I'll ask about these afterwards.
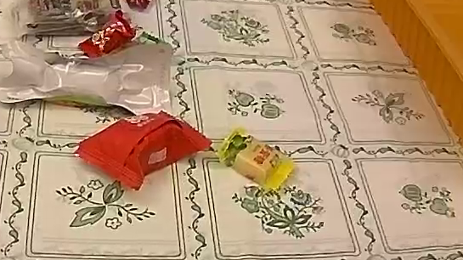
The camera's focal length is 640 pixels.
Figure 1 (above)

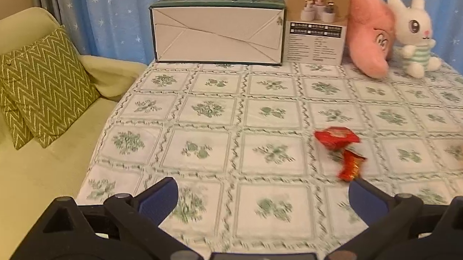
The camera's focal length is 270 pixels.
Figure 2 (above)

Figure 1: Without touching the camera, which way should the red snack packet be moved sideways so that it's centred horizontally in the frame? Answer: right
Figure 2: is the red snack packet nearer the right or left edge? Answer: right
